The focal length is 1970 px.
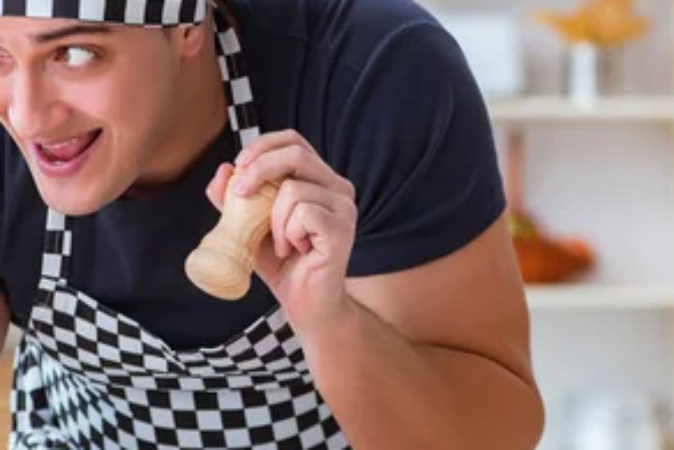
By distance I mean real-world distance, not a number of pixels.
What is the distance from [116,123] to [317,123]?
286 millimetres

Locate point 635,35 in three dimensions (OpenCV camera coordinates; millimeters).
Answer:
(746, -473, 4959)

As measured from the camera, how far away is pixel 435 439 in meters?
1.85

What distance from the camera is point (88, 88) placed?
1724 millimetres

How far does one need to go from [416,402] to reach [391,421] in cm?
3

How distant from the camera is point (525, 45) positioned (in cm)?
519

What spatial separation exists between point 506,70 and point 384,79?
9.78 feet

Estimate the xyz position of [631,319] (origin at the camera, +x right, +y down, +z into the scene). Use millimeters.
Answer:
(768, 247, 5214)

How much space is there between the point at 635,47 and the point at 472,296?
3.39 metres

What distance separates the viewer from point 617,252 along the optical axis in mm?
5214

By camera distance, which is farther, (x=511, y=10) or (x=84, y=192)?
(x=511, y=10)

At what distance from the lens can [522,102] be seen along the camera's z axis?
194 inches

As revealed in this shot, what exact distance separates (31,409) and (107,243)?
1.05 ft

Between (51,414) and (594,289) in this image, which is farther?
(594,289)

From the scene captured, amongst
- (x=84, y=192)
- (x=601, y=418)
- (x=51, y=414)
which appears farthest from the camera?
(x=601, y=418)

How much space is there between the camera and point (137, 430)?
2083 millimetres

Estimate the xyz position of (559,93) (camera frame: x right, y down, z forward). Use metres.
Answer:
(0.58, -0.35, 5.21)

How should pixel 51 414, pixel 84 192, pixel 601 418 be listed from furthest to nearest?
1. pixel 601 418
2. pixel 51 414
3. pixel 84 192

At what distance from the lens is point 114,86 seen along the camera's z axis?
1.74 meters

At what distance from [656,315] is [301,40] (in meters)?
3.38

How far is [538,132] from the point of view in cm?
517

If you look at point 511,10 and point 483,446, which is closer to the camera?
point 483,446

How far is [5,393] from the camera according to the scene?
4273mm
